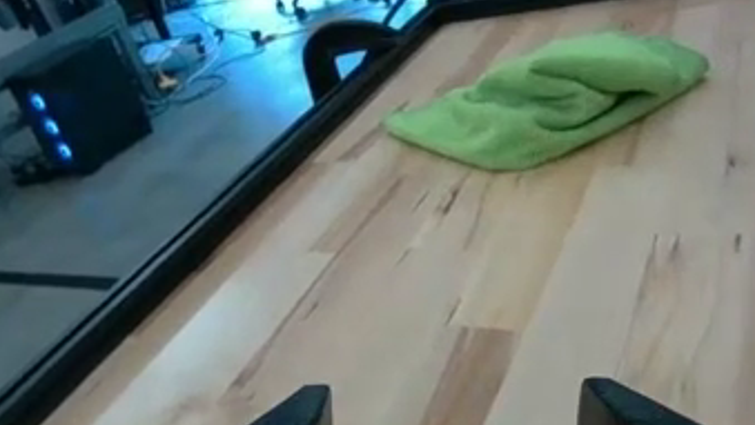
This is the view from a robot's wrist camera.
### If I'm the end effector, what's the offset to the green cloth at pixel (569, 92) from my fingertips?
It's 99 mm to the right, 18 mm up and 352 mm forward.

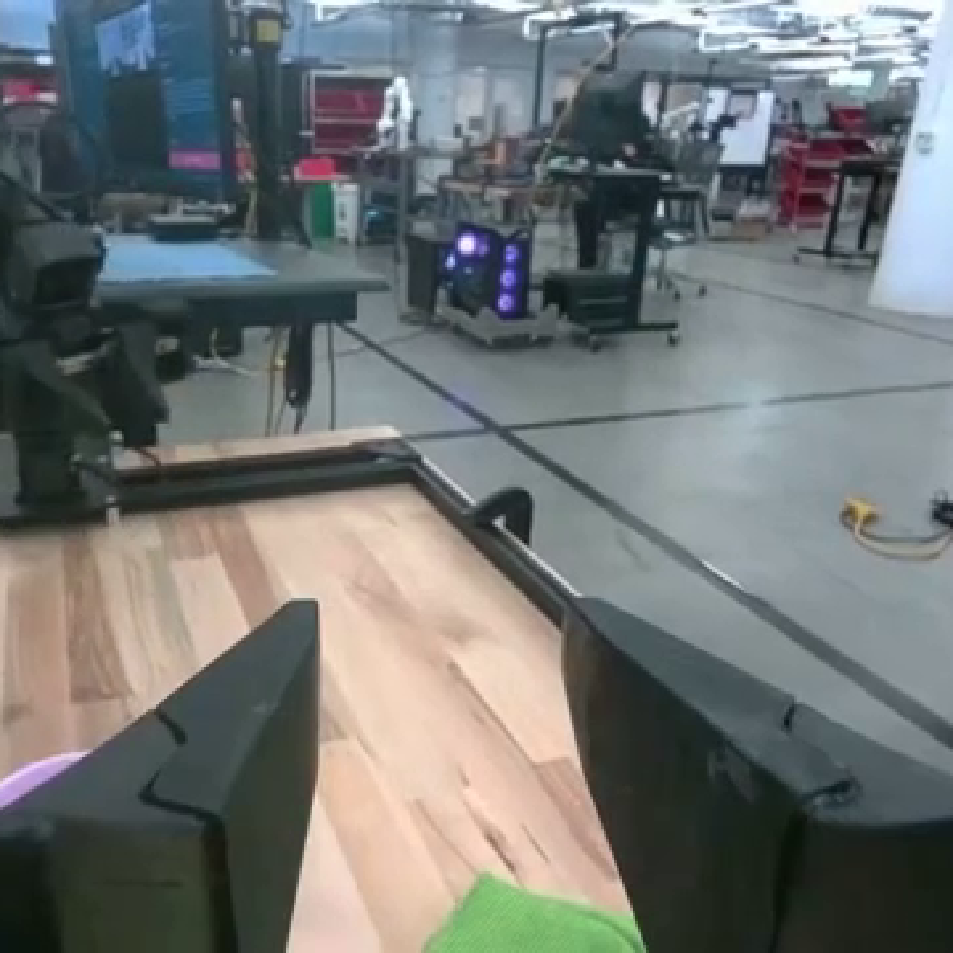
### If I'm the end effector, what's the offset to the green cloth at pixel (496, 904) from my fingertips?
It's 47 mm to the right, 237 mm down and 178 mm forward.

